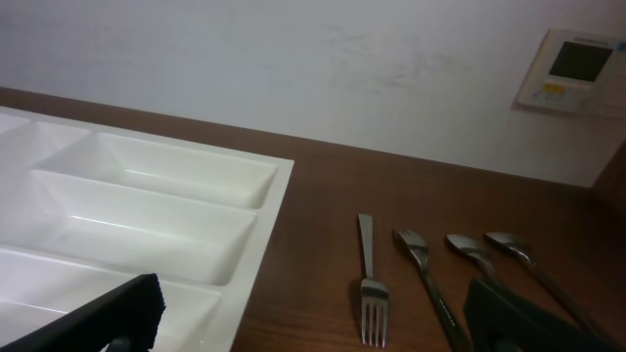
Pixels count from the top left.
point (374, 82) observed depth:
56.9 cm
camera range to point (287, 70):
57.0 cm
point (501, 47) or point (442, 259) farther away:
Point (501, 47)
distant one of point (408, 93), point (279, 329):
Point (408, 93)
